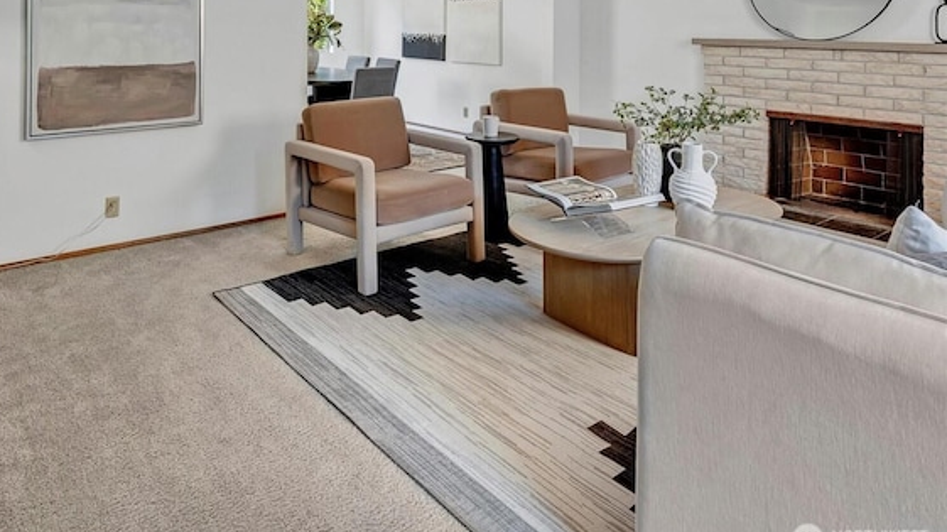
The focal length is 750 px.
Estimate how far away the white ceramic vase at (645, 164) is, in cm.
315.0
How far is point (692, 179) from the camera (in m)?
2.783
